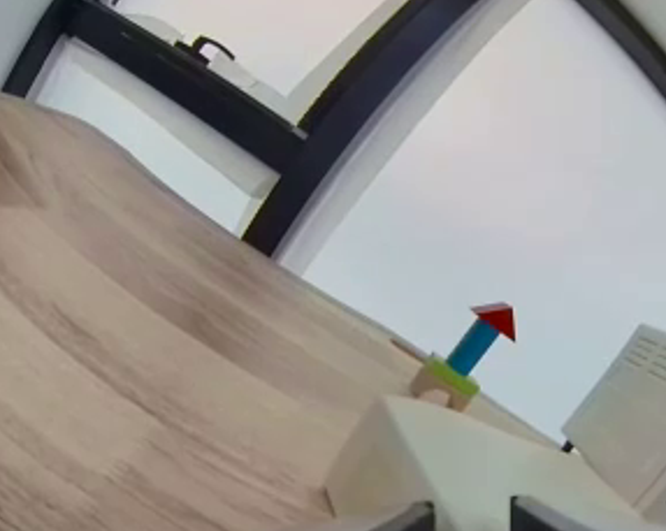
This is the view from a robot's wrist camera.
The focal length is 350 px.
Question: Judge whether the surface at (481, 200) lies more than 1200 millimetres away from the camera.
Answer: no

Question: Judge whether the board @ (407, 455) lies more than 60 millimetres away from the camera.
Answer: yes

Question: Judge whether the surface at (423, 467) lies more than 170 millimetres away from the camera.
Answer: no

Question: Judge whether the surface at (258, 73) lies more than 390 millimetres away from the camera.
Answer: yes

